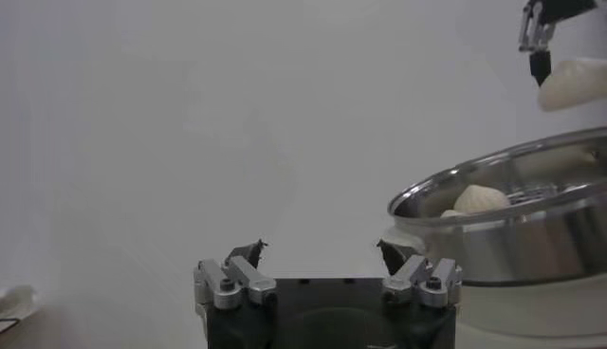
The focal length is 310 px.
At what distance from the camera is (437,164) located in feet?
2.282

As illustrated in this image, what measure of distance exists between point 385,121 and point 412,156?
3.78 inches

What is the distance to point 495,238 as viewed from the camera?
278 millimetres

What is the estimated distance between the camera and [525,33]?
0.388 metres

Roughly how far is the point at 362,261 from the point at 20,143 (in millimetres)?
701

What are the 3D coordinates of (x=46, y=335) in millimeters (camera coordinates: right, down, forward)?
(-490, 302, 587)

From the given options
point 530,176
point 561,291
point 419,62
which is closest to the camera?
point 561,291

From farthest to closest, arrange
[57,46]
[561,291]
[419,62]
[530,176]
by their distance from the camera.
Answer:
[419,62] → [57,46] → [530,176] → [561,291]

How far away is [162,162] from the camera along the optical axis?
23.79 inches

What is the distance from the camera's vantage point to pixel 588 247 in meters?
0.254

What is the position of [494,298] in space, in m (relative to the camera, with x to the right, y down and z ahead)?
(0.178, 0.115, 0.291)

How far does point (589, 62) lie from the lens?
346mm

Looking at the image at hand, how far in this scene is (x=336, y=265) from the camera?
670 mm

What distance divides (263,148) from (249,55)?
18.7 centimetres

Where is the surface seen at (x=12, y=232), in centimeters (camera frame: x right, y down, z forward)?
(-54.0, 10.5, 57.1)

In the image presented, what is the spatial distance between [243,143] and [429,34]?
1.551 feet

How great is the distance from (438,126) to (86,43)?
0.728 m

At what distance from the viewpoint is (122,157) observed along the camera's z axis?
59.3cm

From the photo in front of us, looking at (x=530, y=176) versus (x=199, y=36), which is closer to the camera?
(x=530, y=176)

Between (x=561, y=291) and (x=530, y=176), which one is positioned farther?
(x=530, y=176)

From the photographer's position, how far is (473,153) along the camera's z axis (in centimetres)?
70.8

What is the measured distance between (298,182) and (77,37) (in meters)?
0.496

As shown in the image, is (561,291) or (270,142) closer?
(561,291)
